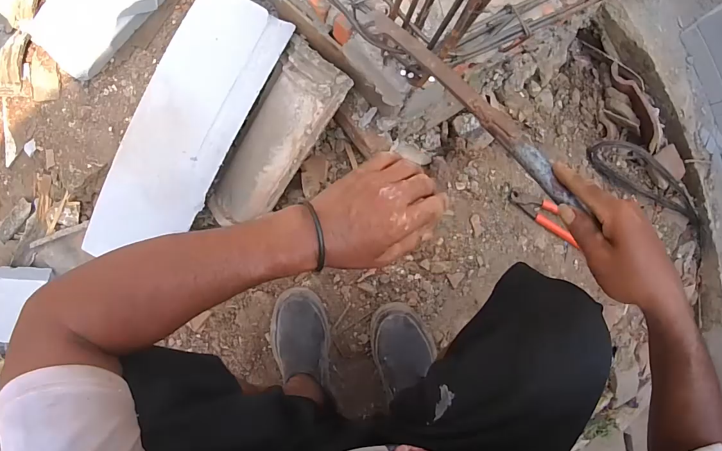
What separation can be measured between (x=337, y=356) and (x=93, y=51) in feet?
2.47

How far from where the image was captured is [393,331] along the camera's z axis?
0.64m

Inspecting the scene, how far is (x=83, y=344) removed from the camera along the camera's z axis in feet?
0.69

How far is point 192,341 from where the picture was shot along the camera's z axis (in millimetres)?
703

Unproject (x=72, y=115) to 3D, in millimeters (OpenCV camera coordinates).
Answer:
(-620, -231, 659)

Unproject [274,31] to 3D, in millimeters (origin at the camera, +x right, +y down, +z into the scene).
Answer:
(-157, -361, 660)

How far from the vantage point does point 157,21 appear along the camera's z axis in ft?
2.20

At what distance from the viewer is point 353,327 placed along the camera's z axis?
2.296 feet

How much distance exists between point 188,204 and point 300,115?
272mm

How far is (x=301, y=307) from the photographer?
2.090ft

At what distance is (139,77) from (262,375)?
0.64 m

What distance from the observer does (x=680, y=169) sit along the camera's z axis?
2.310 ft

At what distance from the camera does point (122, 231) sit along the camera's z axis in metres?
0.66

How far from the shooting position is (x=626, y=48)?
71.7 centimetres

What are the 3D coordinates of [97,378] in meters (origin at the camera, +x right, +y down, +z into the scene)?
(-0.161, 0.101, 0.193)

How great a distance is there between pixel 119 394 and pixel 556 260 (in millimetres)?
722
